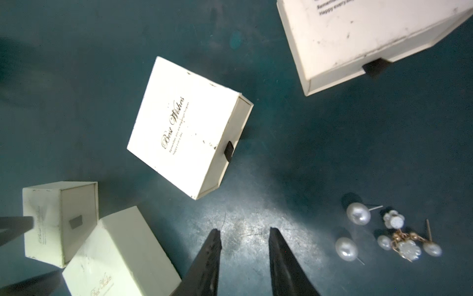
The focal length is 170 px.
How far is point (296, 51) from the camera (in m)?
0.104
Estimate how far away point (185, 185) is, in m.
0.126
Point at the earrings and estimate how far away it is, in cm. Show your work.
Pixel: (345, 249)
Opposite edges: (340, 257), (357, 248)
Span in the image = √((357 - 340)² + (257 - 248)²) = 19 px
Physical span ≈ 1.3 cm
Distance = focal length · physical span / span in the image = 170 · 1.3 / 19 = 11.6 cm
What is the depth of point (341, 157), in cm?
12.4
